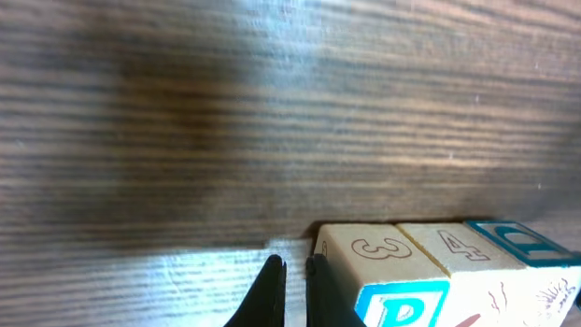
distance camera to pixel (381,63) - 9.6 cm
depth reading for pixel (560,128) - 12.3 cm
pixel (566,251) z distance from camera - 10.7 cm
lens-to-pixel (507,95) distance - 11.1 cm
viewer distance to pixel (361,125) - 10.0 cm
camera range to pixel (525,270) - 9.4 cm
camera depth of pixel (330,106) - 9.6 cm
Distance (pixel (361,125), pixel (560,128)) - 9.1 cm
